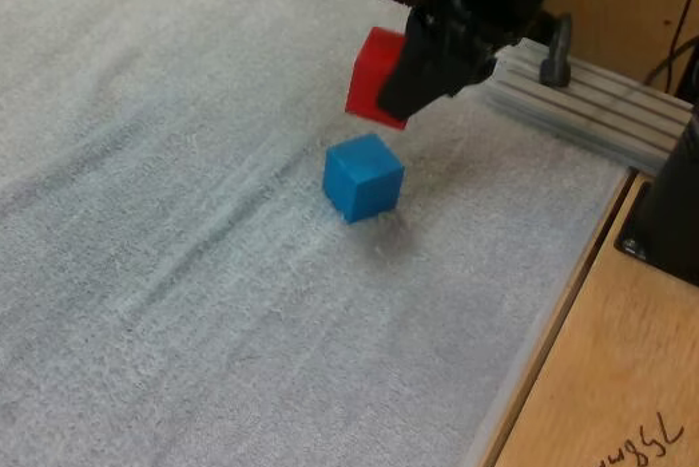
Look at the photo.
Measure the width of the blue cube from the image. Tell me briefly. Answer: Close to 2.4 in.
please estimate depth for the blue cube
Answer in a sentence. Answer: Its depth is about 22.0 in.
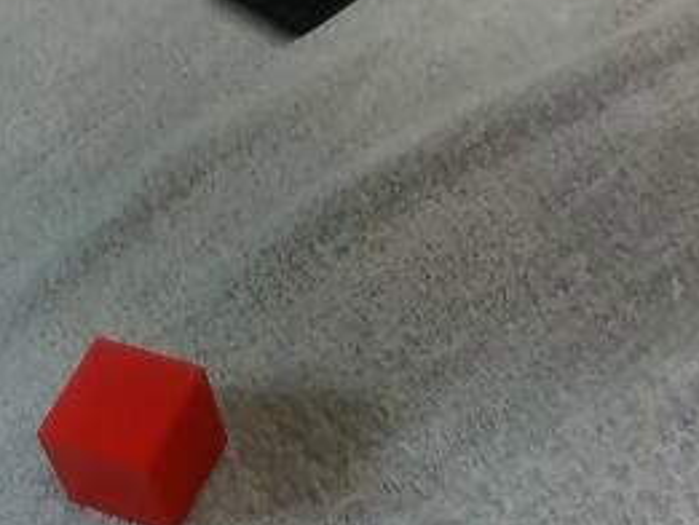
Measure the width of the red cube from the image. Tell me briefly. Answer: Close to 2.1 in.
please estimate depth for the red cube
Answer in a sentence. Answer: Its depth is about 18.9 in.
